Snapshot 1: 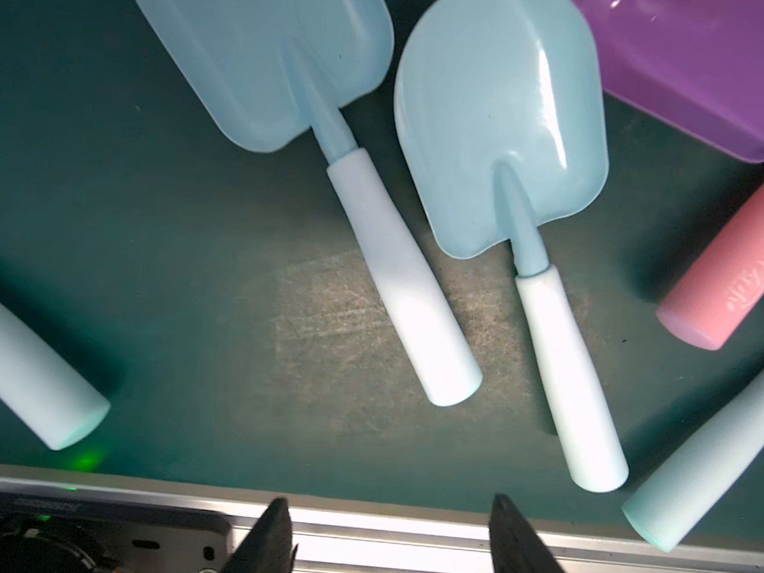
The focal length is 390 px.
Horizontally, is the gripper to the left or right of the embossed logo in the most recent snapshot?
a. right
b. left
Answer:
b
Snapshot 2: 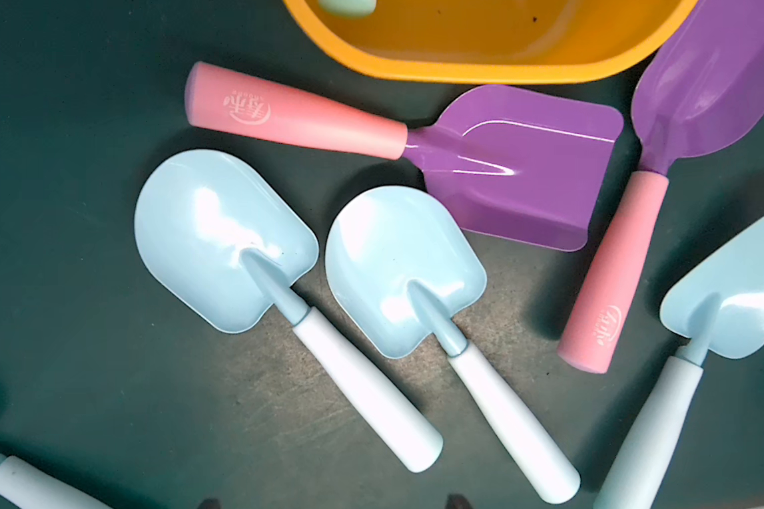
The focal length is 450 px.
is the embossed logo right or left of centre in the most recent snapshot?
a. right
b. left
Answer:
b
